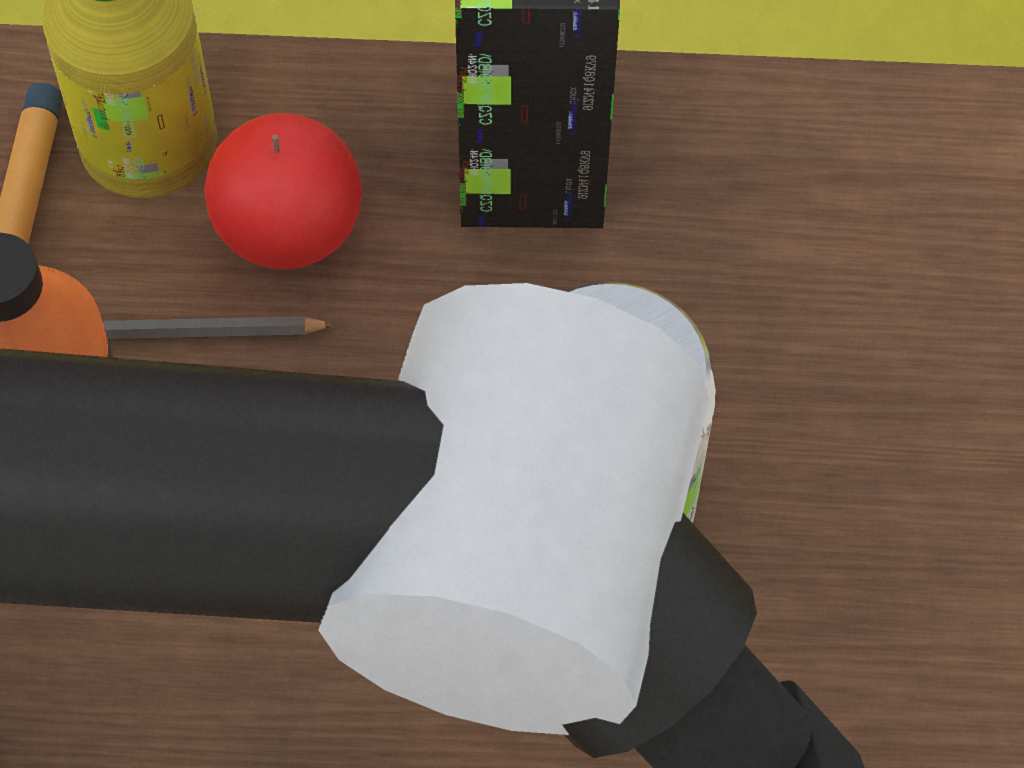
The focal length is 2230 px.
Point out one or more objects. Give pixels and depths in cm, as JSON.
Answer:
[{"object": "pencil", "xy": [212, 327], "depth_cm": 96.3}]

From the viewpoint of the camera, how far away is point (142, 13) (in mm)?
916

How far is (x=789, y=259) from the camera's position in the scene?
0.990 metres

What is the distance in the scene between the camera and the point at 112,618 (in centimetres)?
90.7

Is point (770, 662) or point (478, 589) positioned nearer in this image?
point (478, 589)

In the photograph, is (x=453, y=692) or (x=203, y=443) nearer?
(x=203, y=443)

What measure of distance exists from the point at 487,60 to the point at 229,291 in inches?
6.78

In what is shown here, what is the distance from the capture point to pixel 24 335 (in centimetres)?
81.5

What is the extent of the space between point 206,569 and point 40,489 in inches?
2.05

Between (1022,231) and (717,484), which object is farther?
(1022,231)

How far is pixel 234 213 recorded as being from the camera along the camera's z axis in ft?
3.094

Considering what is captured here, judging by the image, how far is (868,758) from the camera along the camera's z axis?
88.1 cm

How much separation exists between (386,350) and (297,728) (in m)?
0.175

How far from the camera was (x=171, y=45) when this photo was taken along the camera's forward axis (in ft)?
3.044

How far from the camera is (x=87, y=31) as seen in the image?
0.916m

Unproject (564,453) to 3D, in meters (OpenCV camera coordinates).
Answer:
(0.015, 0.020, 0.638)

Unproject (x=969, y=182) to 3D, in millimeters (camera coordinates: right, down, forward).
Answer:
(208, -91, 1010)

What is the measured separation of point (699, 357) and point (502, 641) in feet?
0.740
